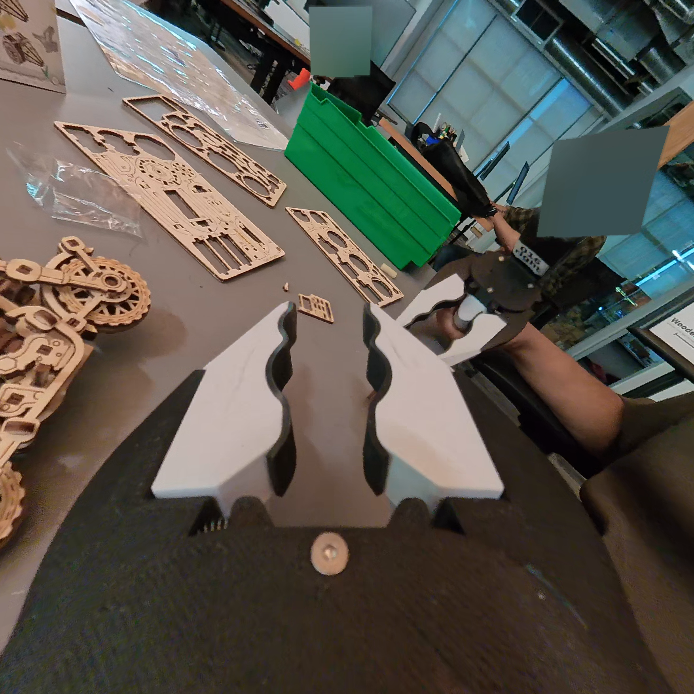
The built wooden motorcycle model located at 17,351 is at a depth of 4.0in.
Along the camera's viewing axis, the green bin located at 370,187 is 18.1in out.
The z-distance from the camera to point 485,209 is 59.3in.
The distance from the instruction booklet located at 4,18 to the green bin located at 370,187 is 14.7in.
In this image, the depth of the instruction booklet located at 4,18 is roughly 7.8in.
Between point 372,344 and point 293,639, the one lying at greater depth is point 372,344.
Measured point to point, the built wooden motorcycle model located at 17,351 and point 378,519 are 7.4in apart.
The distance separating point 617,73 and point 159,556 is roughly 259.7in.
